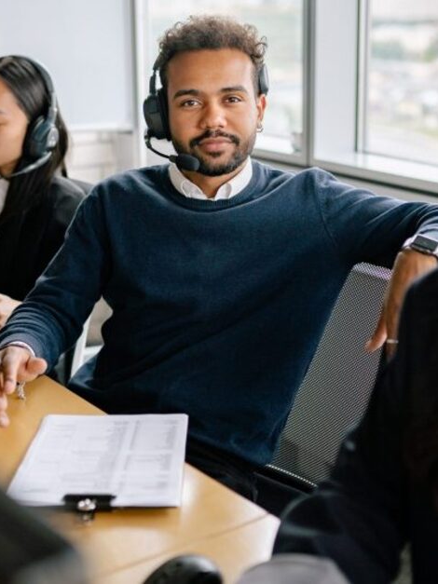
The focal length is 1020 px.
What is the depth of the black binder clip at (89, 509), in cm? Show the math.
Edge pixels: (63, 507), (112, 507)
True span ≈ 5.9 cm
Span in the image = 112 - 63 = 49 px
Depth = focal length * true span / span in the image = 1020 * 5.9 / 49 = 122.8 cm
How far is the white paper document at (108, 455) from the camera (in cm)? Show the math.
Edge pixels: (19, 464), (184, 464)
True span ≈ 22.0 cm
Span in the image = 184 - 19 = 165 px
Depth = focal length * true span / span in the image = 1020 * 22.0 / 165 = 136.0 cm
